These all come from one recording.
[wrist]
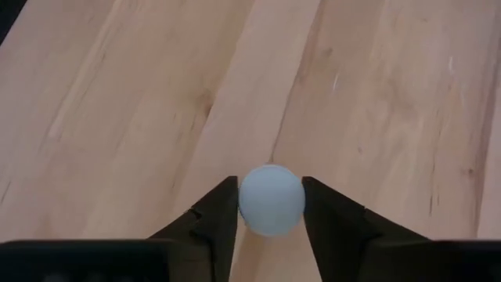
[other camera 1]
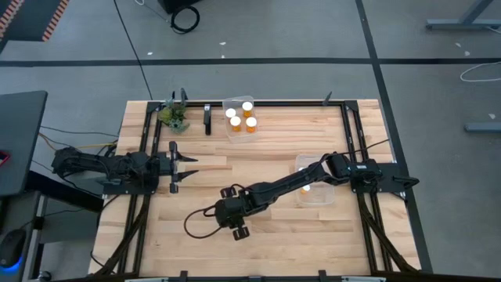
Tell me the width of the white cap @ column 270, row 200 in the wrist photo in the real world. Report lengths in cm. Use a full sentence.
The real width of the white cap @ column 270, row 200 in the wrist photo is roughly 2.4 cm.
